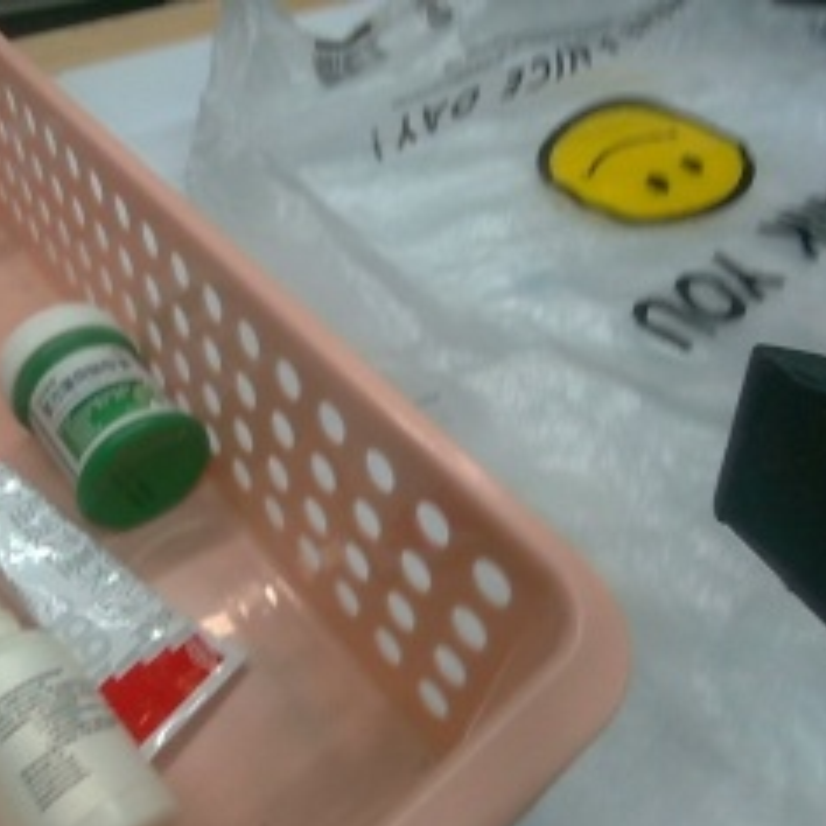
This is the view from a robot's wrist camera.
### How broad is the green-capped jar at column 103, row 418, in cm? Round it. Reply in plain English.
The true width of the green-capped jar at column 103, row 418 is 4 centimetres.

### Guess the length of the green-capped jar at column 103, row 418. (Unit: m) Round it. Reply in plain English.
End to end, the green-capped jar at column 103, row 418 spans about 0.07 metres.

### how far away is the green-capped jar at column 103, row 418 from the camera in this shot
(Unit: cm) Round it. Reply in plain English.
Measured from the camera, the green-capped jar at column 103, row 418 is 19 centimetres away.

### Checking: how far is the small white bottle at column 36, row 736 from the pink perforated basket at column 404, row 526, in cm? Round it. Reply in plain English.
The 3D distance between the small white bottle at column 36, row 736 and the pink perforated basket at column 404, row 526 comes to 8 centimetres.

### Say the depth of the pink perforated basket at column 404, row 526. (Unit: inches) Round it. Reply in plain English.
The pink perforated basket at column 404, row 526 sits 6 inches from the camera.

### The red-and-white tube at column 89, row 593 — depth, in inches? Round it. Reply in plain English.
The range from the camera to the red-and-white tube at column 89, row 593 is 7 inches.

